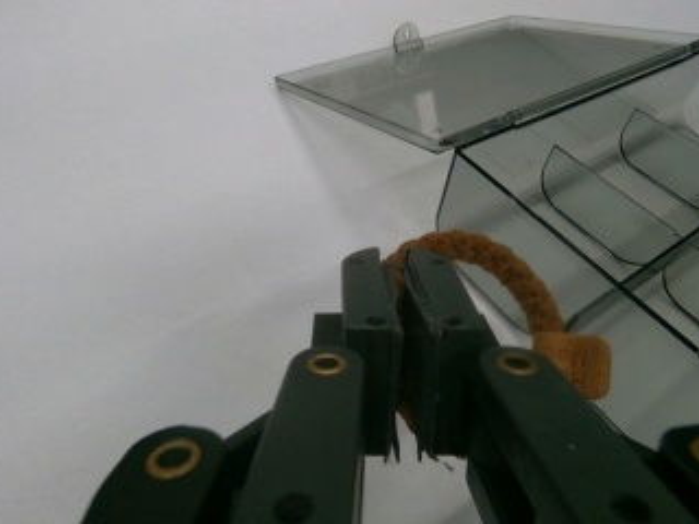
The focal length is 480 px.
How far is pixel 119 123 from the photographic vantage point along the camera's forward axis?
21.9 cm

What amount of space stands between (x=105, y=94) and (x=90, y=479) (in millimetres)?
184

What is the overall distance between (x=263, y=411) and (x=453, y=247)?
0.08m

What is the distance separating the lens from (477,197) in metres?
0.15

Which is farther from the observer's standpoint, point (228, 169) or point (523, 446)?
point (228, 169)

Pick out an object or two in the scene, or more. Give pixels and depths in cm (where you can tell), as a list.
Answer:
- ring (503, 280)
- box wall (523, 234): 14.4 cm
- lid (481, 75): 27.6 cm

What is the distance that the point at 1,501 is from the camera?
0.12 metres

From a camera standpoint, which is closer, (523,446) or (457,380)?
(523,446)

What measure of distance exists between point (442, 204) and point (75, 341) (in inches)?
5.13

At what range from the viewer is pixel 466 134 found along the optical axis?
164 mm

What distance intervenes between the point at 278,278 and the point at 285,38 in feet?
0.59

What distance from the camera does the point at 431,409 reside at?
78mm

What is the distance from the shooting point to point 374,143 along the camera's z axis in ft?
0.74

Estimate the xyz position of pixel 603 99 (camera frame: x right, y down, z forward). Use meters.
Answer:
(0.103, -0.066, 0.193)

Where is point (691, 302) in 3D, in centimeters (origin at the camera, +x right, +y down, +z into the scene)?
(12.9, 1.5, 17.9)

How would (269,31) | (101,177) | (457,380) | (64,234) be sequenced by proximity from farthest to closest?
(269,31), (101,177), (64,234), (457,380)

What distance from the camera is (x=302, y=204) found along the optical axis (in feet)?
0.64

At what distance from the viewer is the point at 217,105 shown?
0.23 meters
